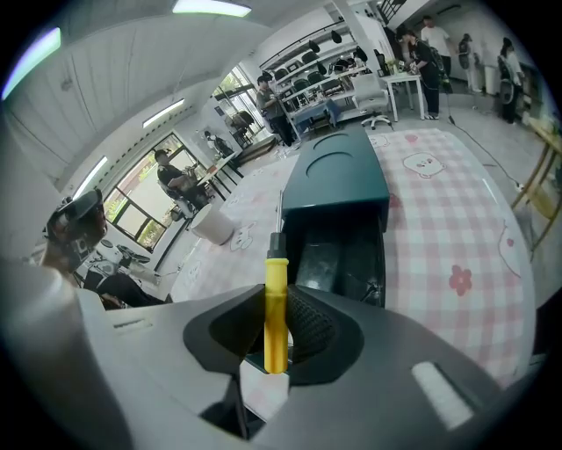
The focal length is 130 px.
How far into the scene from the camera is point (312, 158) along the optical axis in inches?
9.60

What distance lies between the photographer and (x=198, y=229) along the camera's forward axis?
0.995 feet

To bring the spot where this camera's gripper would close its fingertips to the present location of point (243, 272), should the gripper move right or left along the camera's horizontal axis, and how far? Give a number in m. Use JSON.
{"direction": "left", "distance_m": 0.063}

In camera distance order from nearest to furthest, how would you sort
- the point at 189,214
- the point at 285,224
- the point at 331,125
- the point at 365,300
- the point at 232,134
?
the point at 365,300 < the point at 285,224 < the point at 331,125 < the point at 189,214 < the point at 232,134

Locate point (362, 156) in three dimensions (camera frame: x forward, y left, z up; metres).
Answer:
(0.171, -0.127, 0.100)

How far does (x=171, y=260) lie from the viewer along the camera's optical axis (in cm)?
318.6

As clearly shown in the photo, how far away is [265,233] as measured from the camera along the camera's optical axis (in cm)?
29.3

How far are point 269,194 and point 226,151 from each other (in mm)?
4708

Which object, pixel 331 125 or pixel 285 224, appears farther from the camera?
pixel 331 125

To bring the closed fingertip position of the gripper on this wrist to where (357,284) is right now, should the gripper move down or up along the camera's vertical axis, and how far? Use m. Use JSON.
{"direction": "down", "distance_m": 0.020}

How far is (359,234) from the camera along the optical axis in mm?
165

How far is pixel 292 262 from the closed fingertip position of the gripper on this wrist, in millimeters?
96

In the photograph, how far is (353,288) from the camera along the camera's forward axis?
0.444 ft

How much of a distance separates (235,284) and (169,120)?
5.606 metres

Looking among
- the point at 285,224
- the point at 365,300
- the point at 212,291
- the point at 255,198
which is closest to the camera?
the point at 365,300

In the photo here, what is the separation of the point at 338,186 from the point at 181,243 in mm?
4415

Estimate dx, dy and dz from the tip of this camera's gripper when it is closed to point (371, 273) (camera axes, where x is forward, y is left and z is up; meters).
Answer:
(0.026, -0.117, -0.007)

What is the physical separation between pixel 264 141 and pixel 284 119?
4.886 feet

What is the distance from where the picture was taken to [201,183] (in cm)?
200.9

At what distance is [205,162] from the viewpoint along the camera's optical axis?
4.311 m

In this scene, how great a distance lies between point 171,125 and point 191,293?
5467mm

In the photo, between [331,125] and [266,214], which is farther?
[331,125]

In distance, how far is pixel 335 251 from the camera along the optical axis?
17.6 centimetres

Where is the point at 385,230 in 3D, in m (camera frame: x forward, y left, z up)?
(0.151, -0.145, -0.011)

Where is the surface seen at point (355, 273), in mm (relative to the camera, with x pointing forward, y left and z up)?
(144, -94, -63)

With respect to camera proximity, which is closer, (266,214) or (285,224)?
(285,224)

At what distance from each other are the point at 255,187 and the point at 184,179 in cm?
210.6
